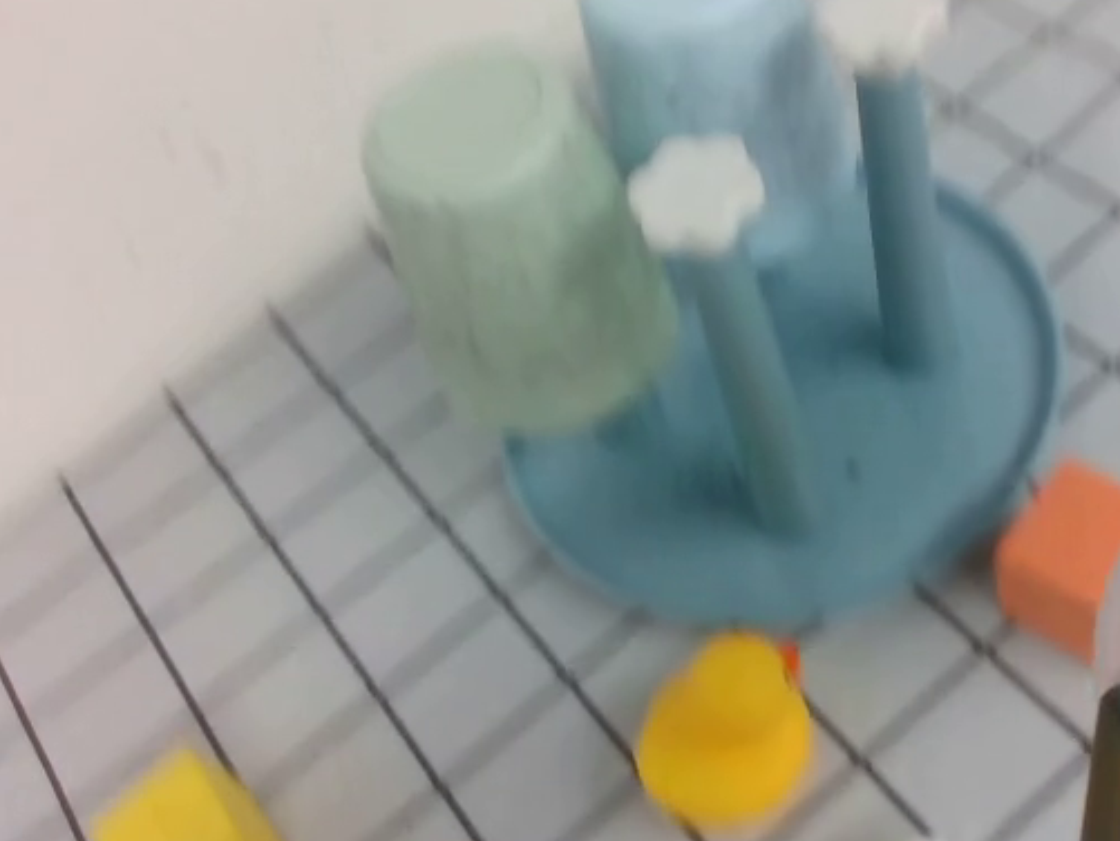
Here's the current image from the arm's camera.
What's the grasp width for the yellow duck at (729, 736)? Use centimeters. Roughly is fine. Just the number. 5
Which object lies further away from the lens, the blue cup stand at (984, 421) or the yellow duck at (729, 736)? blue cup stand
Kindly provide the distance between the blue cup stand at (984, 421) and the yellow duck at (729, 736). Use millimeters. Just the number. 139
